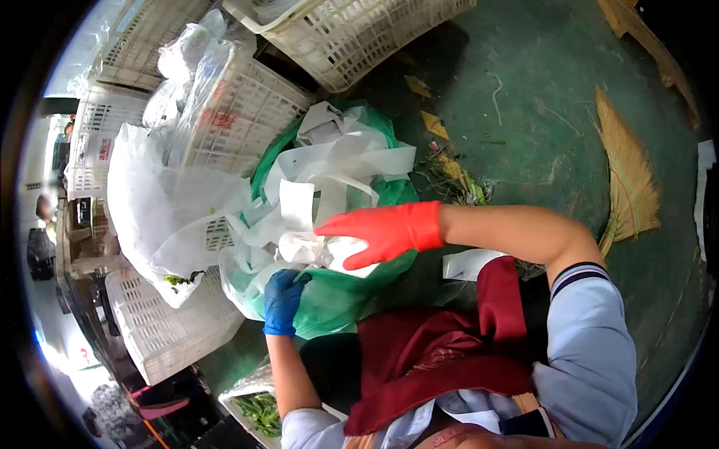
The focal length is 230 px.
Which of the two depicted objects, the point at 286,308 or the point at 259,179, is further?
the point at 259,179

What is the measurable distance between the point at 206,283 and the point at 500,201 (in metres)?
1.07

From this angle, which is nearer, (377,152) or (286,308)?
(286,308)

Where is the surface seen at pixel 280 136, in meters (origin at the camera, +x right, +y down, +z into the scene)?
(-0.234, -0.227, 0.534)

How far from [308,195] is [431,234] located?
0.24 m

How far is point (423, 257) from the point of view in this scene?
2.040ft

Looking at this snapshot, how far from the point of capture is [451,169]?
601 millimetres

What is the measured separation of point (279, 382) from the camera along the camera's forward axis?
1.001 feet

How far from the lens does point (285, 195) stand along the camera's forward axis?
1.267 ft

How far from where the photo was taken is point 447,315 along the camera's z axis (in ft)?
1.59

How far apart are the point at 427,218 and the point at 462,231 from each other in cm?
4.4

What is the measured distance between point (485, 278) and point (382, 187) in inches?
11.37

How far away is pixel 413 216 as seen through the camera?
249 mm

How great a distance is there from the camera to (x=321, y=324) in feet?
1.49

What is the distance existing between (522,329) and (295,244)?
412mm

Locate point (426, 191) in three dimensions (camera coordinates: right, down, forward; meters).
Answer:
(0.156, -0.093, 0.628)

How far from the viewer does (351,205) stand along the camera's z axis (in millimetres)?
484

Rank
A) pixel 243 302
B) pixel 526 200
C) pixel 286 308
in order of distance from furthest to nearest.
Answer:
pixel 526 200, pixel 243 302, pixel 286 308

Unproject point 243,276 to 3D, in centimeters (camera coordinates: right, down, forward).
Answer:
(-34.0, 14.1, 53.9)

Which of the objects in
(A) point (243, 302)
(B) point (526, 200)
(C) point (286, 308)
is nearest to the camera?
(C) point (286, 308)

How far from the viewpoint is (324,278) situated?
43.8 centimetres

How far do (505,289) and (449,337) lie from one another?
176 millimetres
